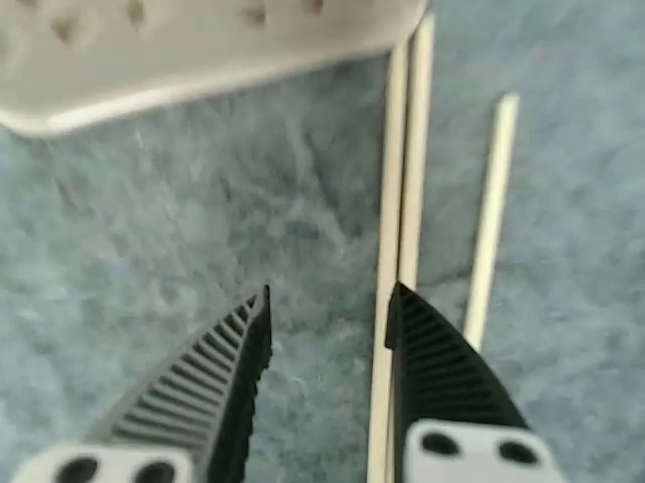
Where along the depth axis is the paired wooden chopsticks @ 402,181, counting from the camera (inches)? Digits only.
6.2
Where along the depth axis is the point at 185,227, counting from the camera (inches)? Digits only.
6.1
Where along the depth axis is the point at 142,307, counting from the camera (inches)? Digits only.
6.0
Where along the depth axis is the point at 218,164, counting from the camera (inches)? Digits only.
6.1
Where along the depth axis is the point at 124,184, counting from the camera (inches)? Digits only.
6.1
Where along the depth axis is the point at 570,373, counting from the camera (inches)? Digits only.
6.3
